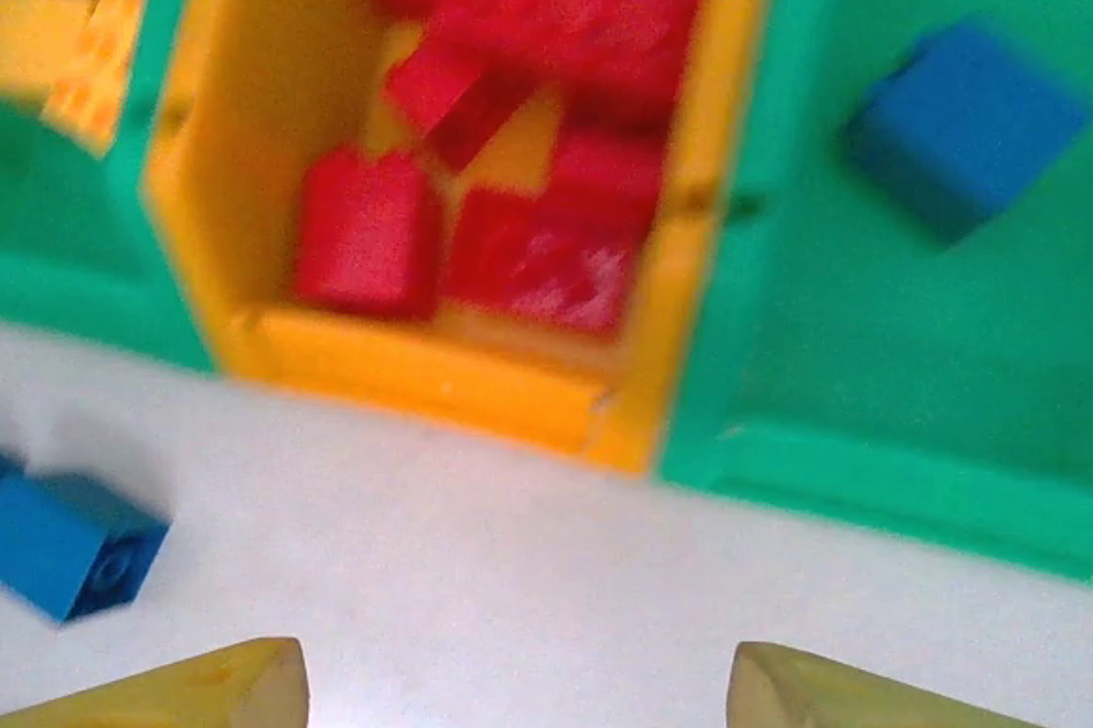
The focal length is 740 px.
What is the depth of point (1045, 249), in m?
0.196
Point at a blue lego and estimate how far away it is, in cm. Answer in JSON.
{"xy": [956, 134], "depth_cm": 17.0}
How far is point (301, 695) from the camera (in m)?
0.094
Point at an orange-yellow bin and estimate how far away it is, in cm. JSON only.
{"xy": [283, 55], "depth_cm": 18.2}
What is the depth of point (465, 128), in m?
0.208
